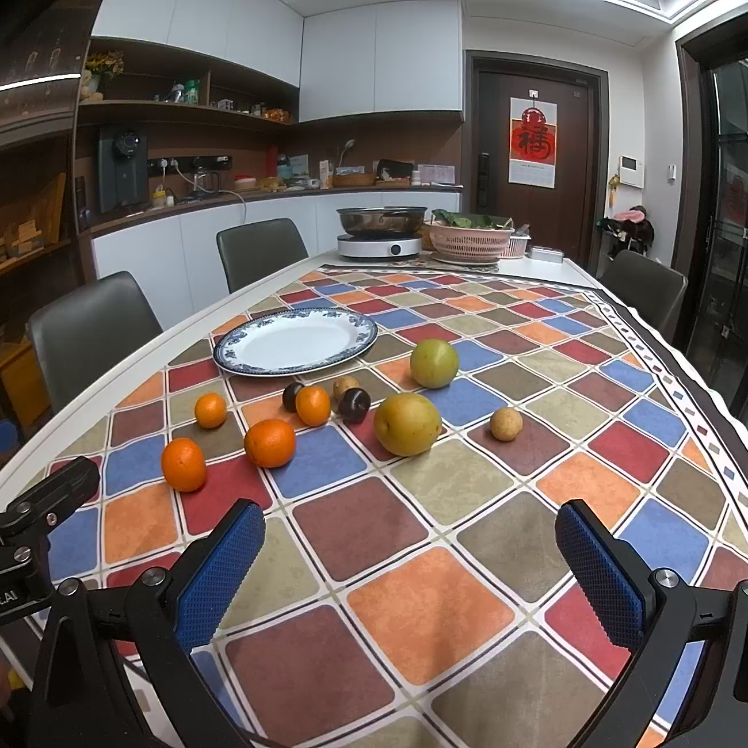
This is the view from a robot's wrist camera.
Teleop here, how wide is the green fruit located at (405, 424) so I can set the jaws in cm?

Approximately 5 centimeters

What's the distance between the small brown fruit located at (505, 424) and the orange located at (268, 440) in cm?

Approximately 18 centimeters

